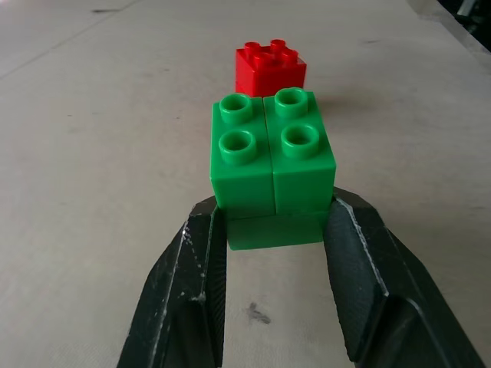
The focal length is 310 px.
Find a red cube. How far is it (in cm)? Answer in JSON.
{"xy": [266, 69], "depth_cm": 16.0}
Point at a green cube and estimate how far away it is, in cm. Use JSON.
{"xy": [241, 172], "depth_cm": 8.1}
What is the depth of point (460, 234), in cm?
11.9
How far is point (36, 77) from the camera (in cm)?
22.4
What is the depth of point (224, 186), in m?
0.083
